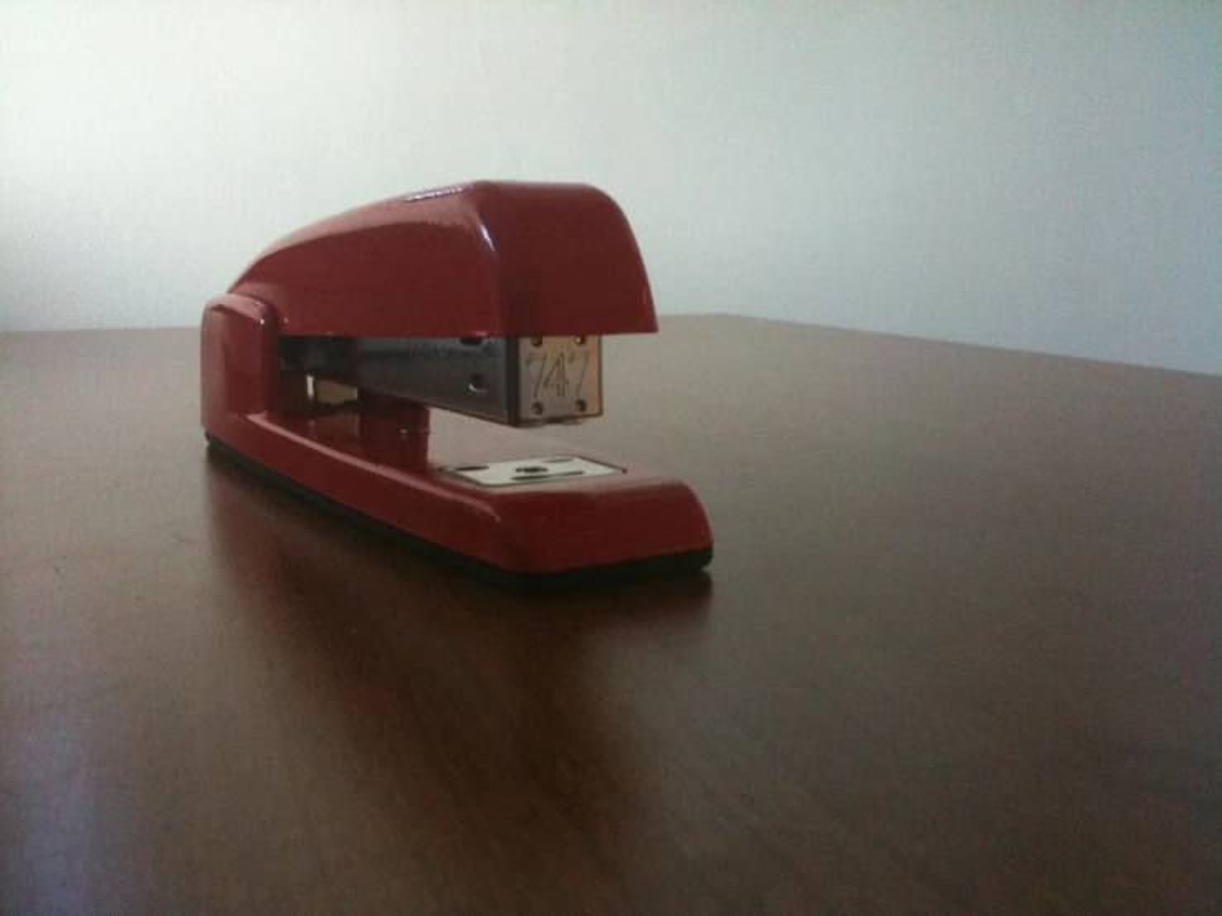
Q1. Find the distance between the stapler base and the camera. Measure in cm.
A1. 41.4

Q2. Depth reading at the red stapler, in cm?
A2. 45.4

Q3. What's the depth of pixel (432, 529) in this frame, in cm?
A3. 42.8

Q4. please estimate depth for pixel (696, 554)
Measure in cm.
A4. 42.1

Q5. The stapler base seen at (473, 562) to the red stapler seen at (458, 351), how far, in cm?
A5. 6.6

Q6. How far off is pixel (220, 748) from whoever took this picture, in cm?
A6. 31.7

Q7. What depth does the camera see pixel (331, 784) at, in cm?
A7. 30.4

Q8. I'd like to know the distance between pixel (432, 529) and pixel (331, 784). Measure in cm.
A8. 13.1

